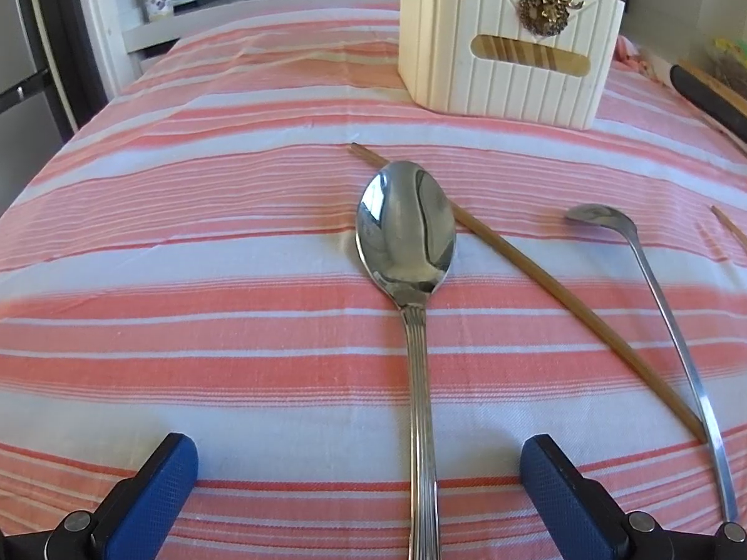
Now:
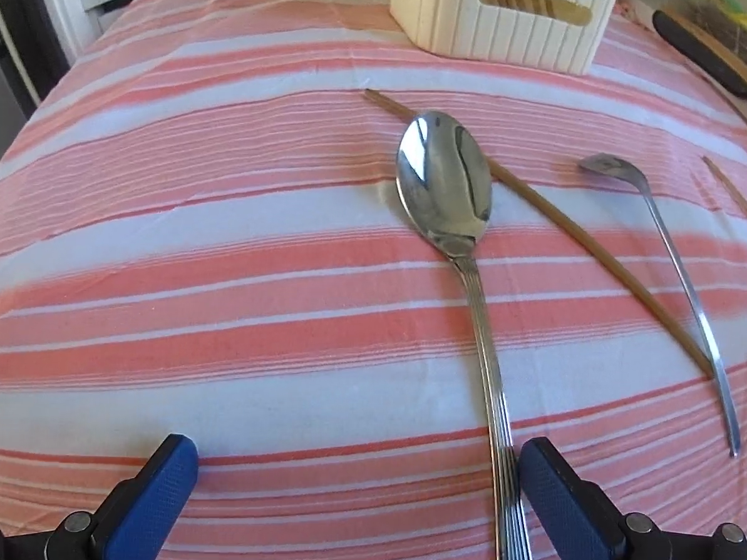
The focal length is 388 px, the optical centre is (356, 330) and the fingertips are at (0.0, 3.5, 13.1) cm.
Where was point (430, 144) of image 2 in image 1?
[391, 190]
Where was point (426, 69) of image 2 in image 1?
[419, 125]
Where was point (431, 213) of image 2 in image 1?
[381, 260]
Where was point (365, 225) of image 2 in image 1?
[320, 272]
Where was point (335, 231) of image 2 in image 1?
[291, 276]
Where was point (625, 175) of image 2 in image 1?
[613, 224]
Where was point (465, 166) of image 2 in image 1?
[423, 211]
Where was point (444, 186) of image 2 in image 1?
[400, 232]
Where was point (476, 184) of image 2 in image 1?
[432, 230]
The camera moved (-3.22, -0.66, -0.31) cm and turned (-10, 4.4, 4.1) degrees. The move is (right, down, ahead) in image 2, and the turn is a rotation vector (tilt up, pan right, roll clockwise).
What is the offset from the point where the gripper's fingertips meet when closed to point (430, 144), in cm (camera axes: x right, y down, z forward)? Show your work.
Same point in image 1: (391, 190)
Lens distortion: too large to triangulate
Depth ≈ 14.4 cm
Right of the camera ≈ 3.1 cm
Down from the camera ≈ -7.6 cm
From the fingertips = (right, down, depth) - fingertips = (3.1, -7.6, 14.4) - (0.0, 3.5, 13.1) = (3.1, -11.1, 1.3) cm
Is that point where the fingertips would close? no
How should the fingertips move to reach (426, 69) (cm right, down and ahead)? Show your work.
Same point in image 1: (419, 125)
Lens distortion: too large to triangulate
Depth ≈ 21.0 cm
Right of the camera ≈ 4.6 cm
Down from the camera ≈ -17.2 cm
From the fingertips = (right, down, depth) - fingertips = (4.6, -17.2, 21.0) - (0.0, 3.5, 13.1) = (4.6, -20.7, 7.9) cm
Is that point where the fingertips would close? no
